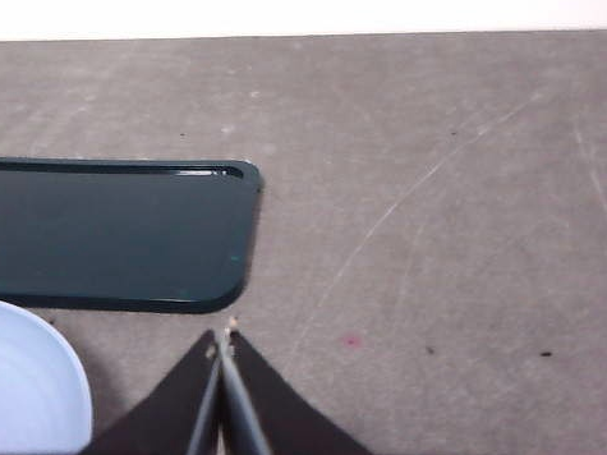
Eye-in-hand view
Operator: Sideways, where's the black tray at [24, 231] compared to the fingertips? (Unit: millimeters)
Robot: left 128
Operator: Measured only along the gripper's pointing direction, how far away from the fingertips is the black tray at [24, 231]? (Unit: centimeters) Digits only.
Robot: 24.7
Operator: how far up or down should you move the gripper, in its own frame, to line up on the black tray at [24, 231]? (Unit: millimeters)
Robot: down 63
